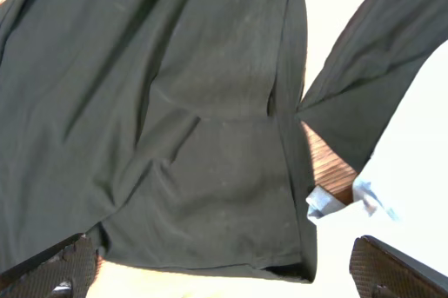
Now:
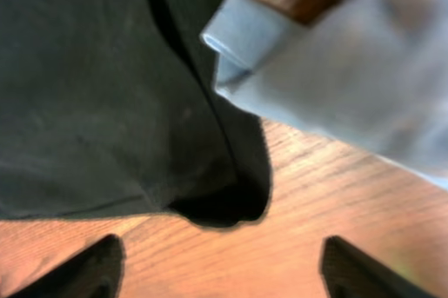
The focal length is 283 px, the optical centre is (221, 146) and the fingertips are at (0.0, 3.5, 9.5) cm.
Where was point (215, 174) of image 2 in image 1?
[291, 255]
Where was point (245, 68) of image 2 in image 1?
[321, 212]
